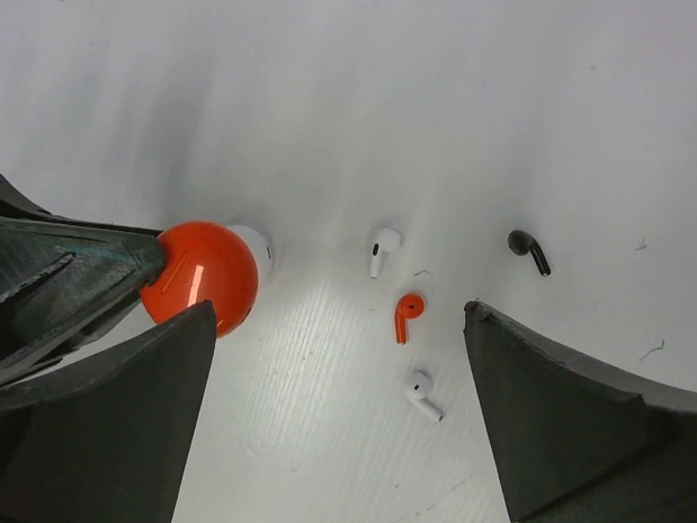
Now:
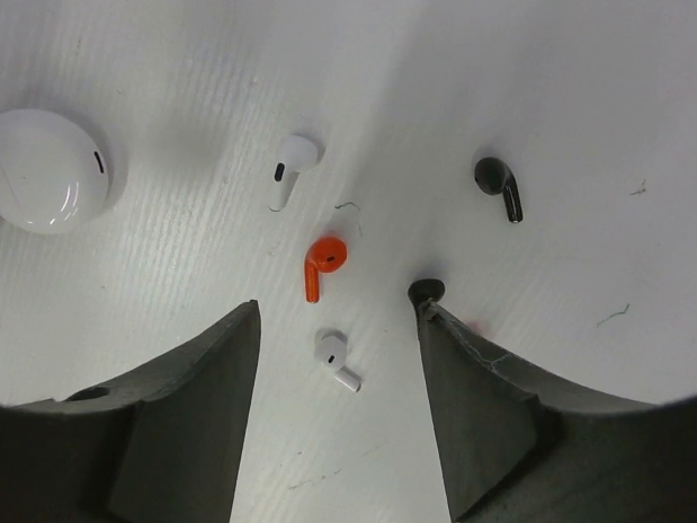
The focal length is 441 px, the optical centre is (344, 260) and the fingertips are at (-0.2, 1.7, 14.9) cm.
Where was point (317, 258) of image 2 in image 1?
[402, 308]
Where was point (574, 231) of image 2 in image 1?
[596, 280]
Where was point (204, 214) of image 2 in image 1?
[327, 285]
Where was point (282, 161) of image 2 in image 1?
[377, 242]
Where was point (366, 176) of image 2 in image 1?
[433, 251]
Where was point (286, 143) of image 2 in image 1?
[379, 233]
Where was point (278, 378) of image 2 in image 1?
[377, 410]
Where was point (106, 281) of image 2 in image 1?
[262, 334]
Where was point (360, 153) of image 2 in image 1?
[428, 237]
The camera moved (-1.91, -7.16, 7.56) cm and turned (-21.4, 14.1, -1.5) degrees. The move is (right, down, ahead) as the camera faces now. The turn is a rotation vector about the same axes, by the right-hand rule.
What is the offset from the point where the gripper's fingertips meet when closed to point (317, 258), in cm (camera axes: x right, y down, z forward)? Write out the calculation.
Same point in image 1: (402, 308)
Lens distortion: small
With the camera's turn undone = (402, 308) rotated by (21.4, -14.1, 1.5) degrees = (293, 140)
Parallax in y = 140 − 258 = -118 px
Pixels from centre = 140 − 260 = -120 px
Depth = (focal length × move down − pixels from centre × move ahead) ÷ parallax = (441 × (-7.16) − (-120) × 7.56) ÷ (-118) = (-3157.56 − (-907.2)) ÷ (-118) = -2250.36 ÷ (-118) = 19.1 cm
Right of the camera = (x − centre x) × depth ÷ focal length = (317 − 344) × 19.1 ÷ 441 = -1.2 cm
Down from the camera = (y − centre y) × depth ÷ focal length = (258 − 260) × 19.1 ÷ 441 = -0.1 cm
Offset = (right, down, depth) − fingertips = (-1.2, -0.1, 19.1) − (-0.2, 1.7, 14.9) = (-1.0, -1.8, 4.2) cm
Between the fingers? no
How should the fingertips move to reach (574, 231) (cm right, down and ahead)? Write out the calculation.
Same point in image 1: (596, 280)
Lens distortion: small
With the camera's turn undone = (596, 280) rotated by (21.4, -14.1, 1.5) degrees = (477, 121)
Parallax in y = 121 − 231 = -110 px
Pixels from centre = 121 − 260 = -139 px
Depth = (focal length × move down − pixels from centre × move ahead) ÷ parallax = (441 × (-7.16) − (-139) × 7.56) ÷ (-110) = (-3157.56 − (-1050.84)) ÷ (-110) = -2106.72 ÷ (-110) = 19.2 cm
Right of the camera = (x − centre x) × depth ÷ focal length = (574 − 344) × 19.2 ÷ 441 = 10.0 cm
Down from the camera = (y − centre y) × depth ÷ focal length = (231 − 260) × 19.2 ÷ 441 = -1.3 cm
Offset = (right, down, depth) − fingertips = (10.0, -1.3, 19.2) − (-0.2, 1.7, 14.9) = (10.2, -3.0, 4.3) cm
Between the fingers? no
